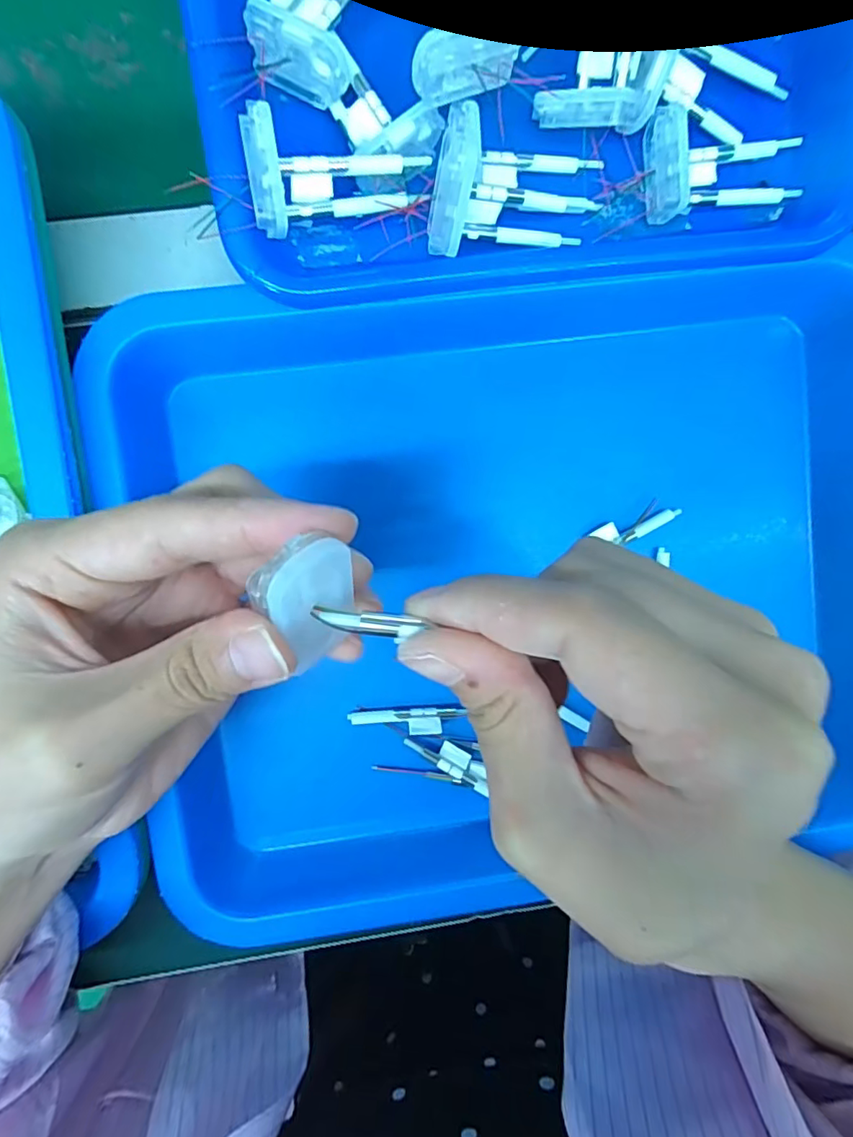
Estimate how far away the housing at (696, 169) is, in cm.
21.7
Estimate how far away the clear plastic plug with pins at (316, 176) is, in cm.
19.3
